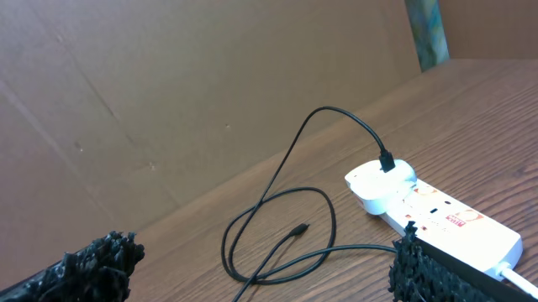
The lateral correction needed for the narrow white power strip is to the right.
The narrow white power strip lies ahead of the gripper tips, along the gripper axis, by 181 mm.
